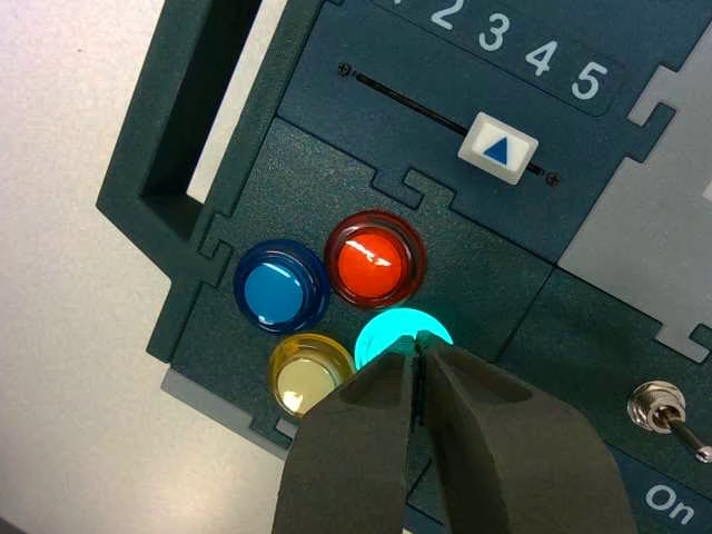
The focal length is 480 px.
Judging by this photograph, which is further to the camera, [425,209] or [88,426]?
[88,426]

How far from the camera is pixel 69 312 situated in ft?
0.942

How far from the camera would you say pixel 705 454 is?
116 millimetres

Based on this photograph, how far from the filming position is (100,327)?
0.932ft

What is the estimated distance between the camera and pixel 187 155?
175 mm

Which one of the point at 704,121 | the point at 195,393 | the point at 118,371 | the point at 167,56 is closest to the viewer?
the point at 704,121

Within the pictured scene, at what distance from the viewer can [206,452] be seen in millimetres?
285

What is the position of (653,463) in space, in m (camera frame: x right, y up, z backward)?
(0.094, -0.062, -0.142)

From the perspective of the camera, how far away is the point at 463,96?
0.438ft

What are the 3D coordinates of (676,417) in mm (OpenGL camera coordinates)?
(94, -44, -130)

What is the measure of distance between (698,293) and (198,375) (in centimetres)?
16.4

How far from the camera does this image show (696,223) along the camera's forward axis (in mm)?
127

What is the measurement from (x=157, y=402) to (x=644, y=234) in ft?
0.879

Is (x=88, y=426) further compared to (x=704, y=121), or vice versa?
(x=88, y=426)

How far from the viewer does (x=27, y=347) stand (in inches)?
11.81

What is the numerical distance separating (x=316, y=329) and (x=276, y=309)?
1.6cm

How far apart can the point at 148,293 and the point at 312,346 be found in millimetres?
154
